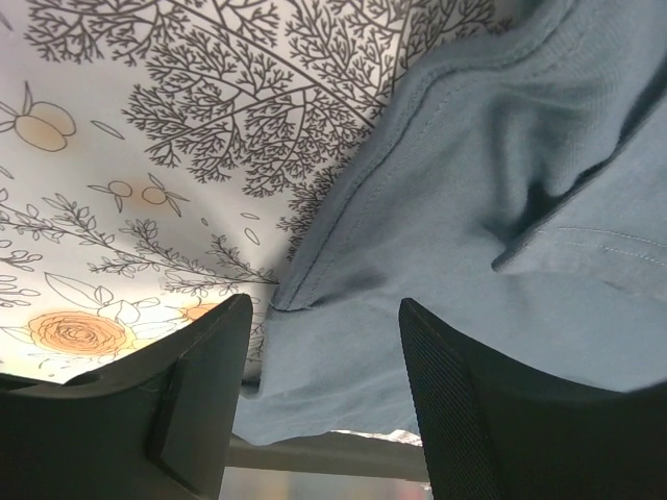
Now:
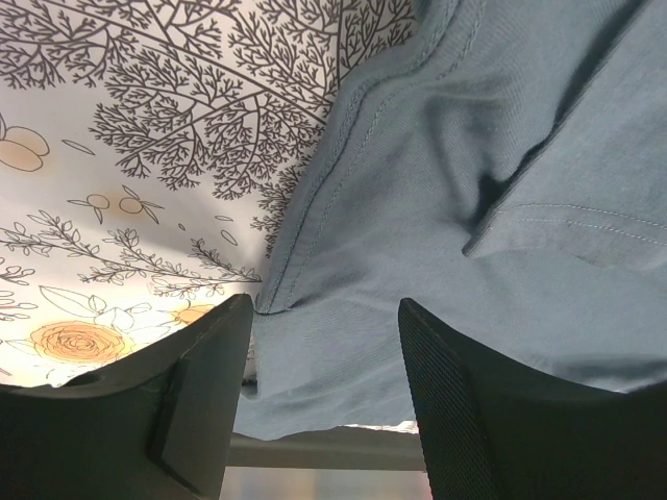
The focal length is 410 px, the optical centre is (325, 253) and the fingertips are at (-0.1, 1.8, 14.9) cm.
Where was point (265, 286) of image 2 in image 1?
[288, 283]
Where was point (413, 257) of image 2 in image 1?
[442, 264]
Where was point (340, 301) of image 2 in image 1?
[358, 304]
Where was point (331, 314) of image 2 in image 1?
[346, 316]
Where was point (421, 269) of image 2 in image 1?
[447, 277]
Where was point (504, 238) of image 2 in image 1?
[538, 258]
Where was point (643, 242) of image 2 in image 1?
out of view
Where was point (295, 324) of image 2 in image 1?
[308, 324]
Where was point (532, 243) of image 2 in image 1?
[564, 266]
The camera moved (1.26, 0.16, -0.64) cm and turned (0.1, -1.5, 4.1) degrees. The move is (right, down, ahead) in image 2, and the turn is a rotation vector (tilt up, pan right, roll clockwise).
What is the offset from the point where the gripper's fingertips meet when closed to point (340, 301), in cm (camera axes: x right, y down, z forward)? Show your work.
In image 1: (358, 304)
Lens distortion: small
Corrected for the turn = (358, 304) rotated by (-0.1, 1.5, -4.1) degrees = (372, 302)
Shift in x = 372 - 340 = 32 px
Pixels from centre = 372 - 325 = 47 px
Depth = (focal length * move right - pixels from centre * move ahead) / shift = (410 * 1.26 - 47 * (-0.64)) / 32 = (516.6 - (-30.08)) / 32 = 546.68 / 32 = 17.1 cm
Right of the camera = (x - centre x) * depth / focal length = (340 - 325) * 17.1 / 410 = 0.6 cm
Down from the camera = (y - centre y) * depth / focal length = (301 - 253) * 17.1 / 410 = 2.0 cm
Offset = (right, down, depth) - fingertips = (0.6, 2.0, 17.1) - (-0.1, 1.8, 14.9) = (0.7, 0.2, 2.2) cm
Between the fingers? maybe
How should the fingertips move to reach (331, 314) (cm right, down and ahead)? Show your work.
In image 1: (346, 316)
Lens distortion: small
Corrected for the turn = (346, 316) rotated by (-0.1, 1.5, -4.1) degrees = (361, 315)
Shift in x = 361 - 331 = 30 px
Pixels from centre = 361 - 325 = 36 px
Depth = (focal length * move right - pixels from centre * move ahead) / shift = (410 * 1.26 - 36 * (-0.64)) / 30 = (516.6 - (-23.04)) / 30 = 539.64 / 30 = 18.0 cm
Right of the camera = (x - centre x) * depth / focal length = (331 - 325) * 18.0 / 410 = 0.3 cm
Down from the camera = (y - centre y) * depth / focal length = (314 - 253) * 18.0 / 410 = 2.7 cm
Offset = (right, down, depth) - fingertips = (0.3, 2.7, 18.0) - (-0.1, 1.8, 14.9) = (0.4, 0.9, 3.1) cm
Between the fingers? no
